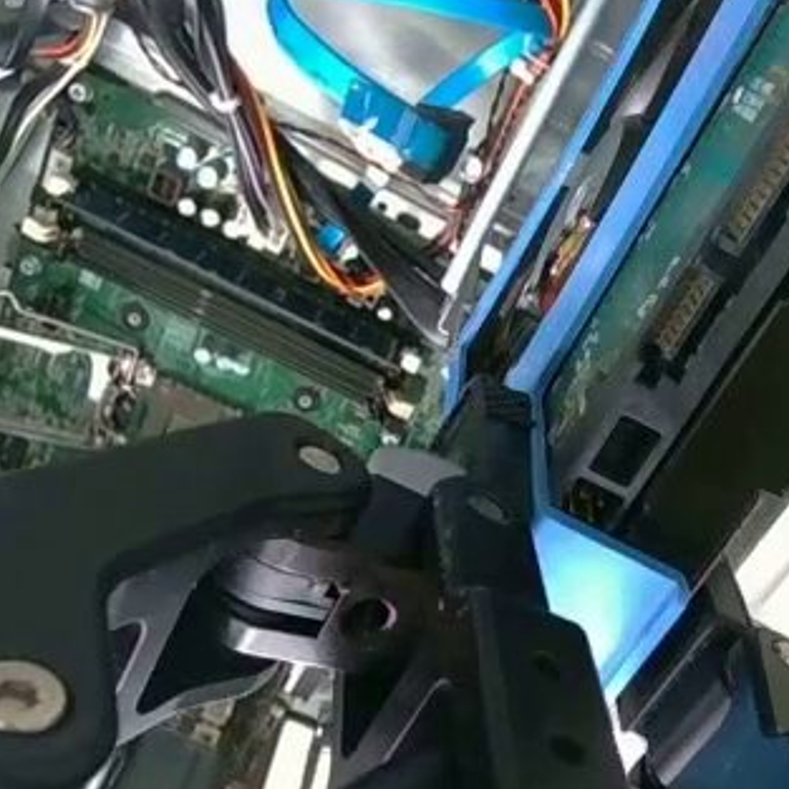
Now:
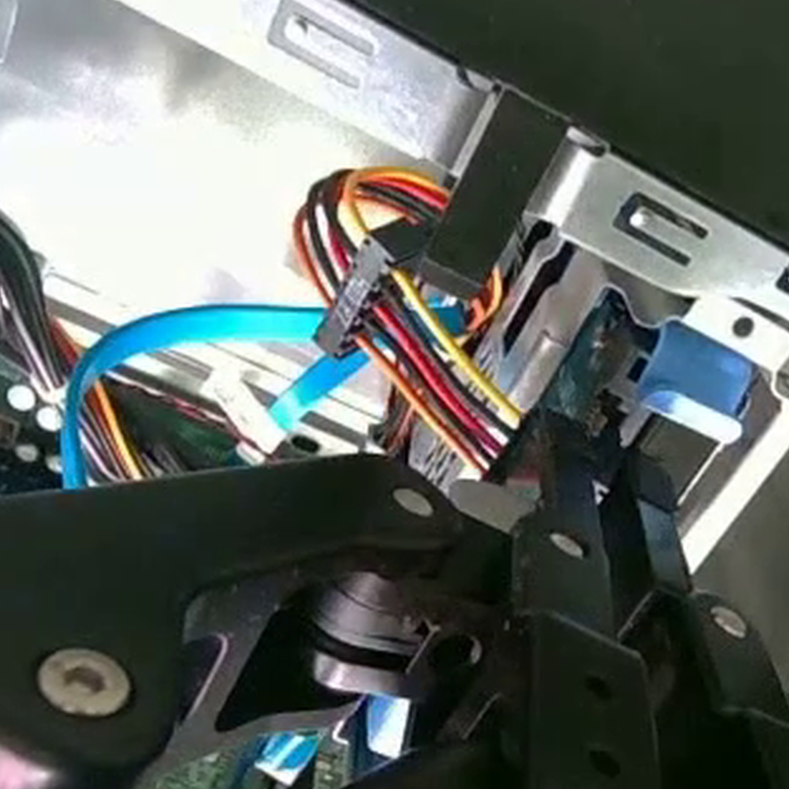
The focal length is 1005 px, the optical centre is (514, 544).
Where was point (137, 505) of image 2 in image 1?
on the gripper
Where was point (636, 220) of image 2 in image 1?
out of view
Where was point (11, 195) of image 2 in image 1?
out of view
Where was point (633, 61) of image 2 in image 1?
out of view
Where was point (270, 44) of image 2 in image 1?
out of view
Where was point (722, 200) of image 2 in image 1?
out of view
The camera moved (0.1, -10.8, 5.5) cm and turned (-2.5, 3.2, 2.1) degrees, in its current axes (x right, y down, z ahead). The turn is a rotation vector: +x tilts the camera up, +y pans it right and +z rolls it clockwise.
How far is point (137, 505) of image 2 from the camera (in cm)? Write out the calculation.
In image 1: it moves with the camera, so can't triangulate
Depth by eye ≈ 8.8 cm
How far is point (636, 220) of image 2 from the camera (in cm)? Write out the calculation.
In image 1: out of view, so can't triangulate
Depth by eye ≈ 12.7 cm
